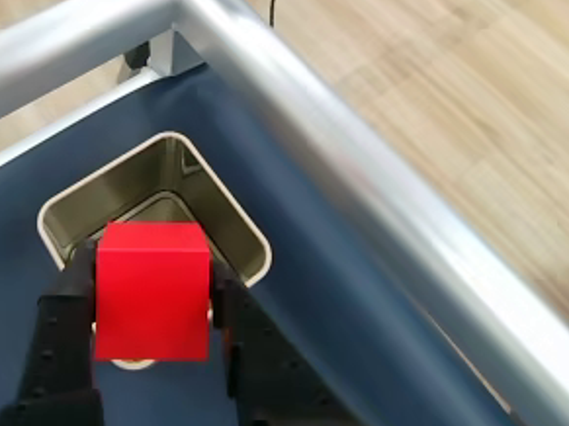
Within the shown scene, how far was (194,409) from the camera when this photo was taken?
0.895 ft

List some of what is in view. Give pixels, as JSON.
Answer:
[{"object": "silver metal rail", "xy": [399, 221]}, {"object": "container", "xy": [87, 210]}, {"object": "red cube", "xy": [149, 288]}]

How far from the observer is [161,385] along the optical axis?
268 mm

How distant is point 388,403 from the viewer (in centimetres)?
30.5

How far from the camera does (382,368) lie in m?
0.308

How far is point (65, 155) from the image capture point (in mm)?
276
